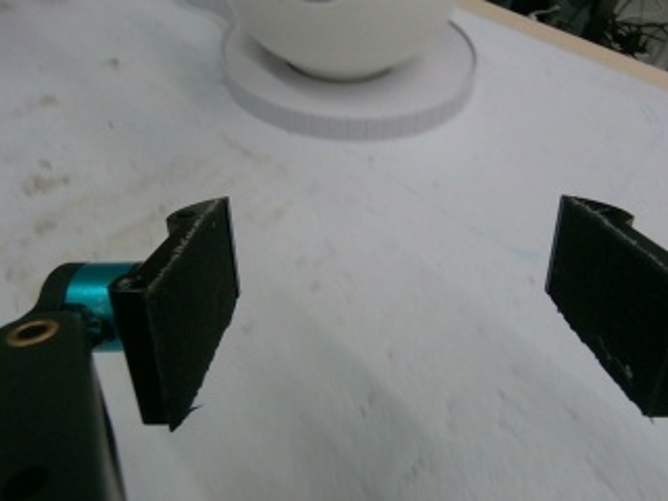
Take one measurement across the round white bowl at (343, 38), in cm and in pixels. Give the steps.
Physical span ≈ 9.7 cm
Edge pixels: (253, 39), (431, 39)
Apparent span = 431 - 253 = 178 px
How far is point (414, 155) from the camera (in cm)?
24.8
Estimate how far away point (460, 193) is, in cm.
23.0
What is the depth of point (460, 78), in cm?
27.6
